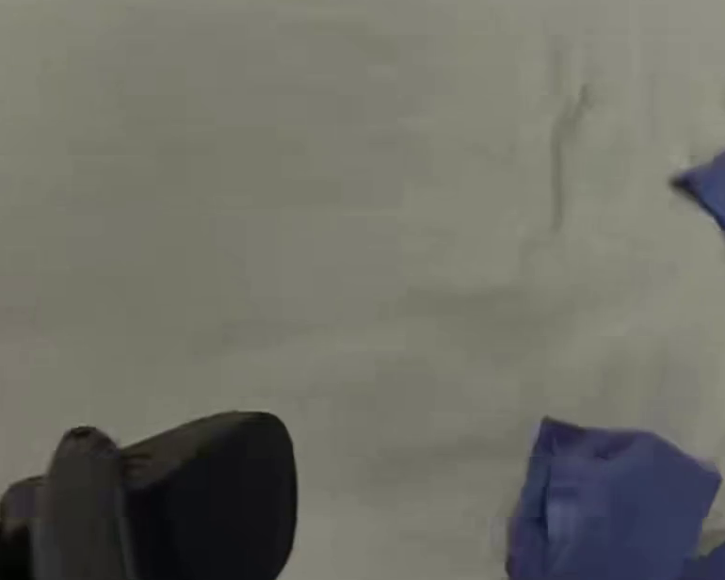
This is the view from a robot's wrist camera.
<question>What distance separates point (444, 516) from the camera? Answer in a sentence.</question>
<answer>Along the camera's viewing axis, point (444, 516) is 216 millimeters out.</answer>
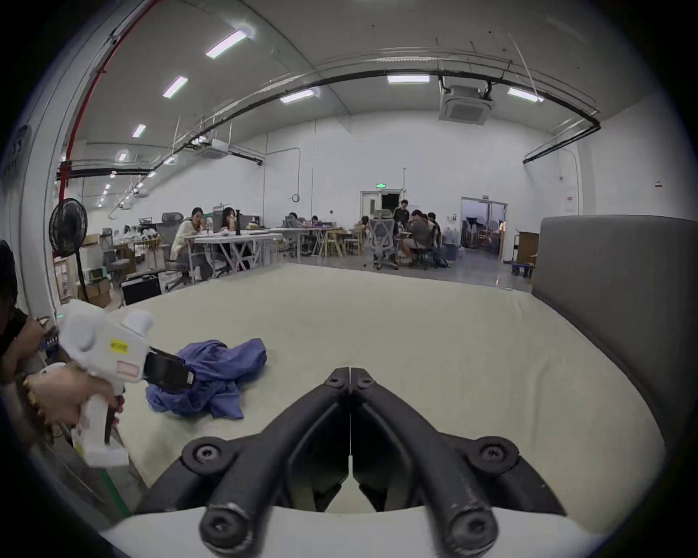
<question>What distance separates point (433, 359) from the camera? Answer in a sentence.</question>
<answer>Along the camera's viewing axis, point (433, 359) is 484 millimeters out.</answer>
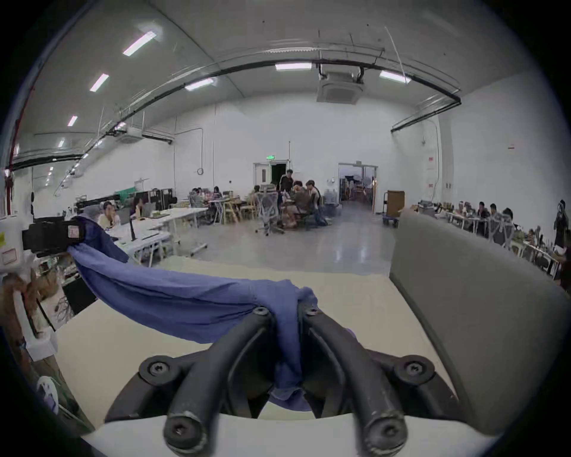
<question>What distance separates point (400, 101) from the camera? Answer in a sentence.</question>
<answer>Along the camera's viewing axis, point (400, 101) is 4819 millimeters out.</answer>
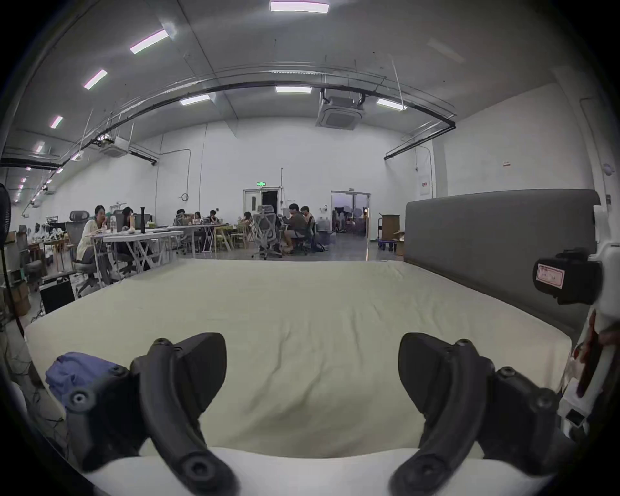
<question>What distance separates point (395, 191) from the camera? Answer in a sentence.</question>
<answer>Along the camera's viewing axis, point (395, 191) is 7398 millimeters out.</answer>
